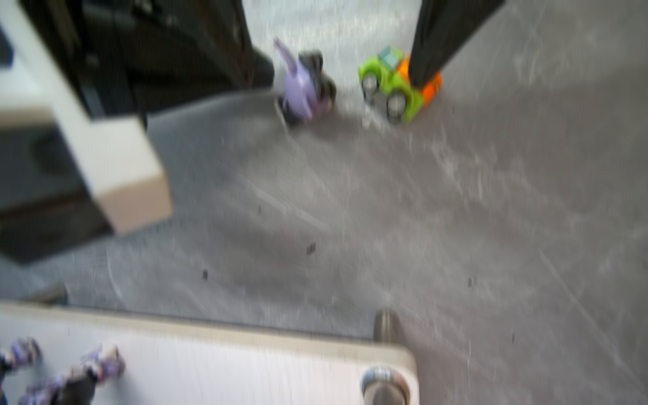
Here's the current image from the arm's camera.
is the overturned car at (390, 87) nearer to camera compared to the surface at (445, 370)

Yes.

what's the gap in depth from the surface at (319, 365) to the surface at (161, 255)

4.3 inches.

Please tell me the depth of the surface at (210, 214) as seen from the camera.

9.3 inches.

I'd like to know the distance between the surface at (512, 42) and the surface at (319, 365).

9.4 inches.

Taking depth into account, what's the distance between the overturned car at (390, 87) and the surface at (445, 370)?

8.9 inches.

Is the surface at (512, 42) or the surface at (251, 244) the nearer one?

The surface at (512, 42).

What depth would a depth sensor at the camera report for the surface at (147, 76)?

4.6 inches.

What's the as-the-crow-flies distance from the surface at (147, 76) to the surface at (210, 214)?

5.6 inches.

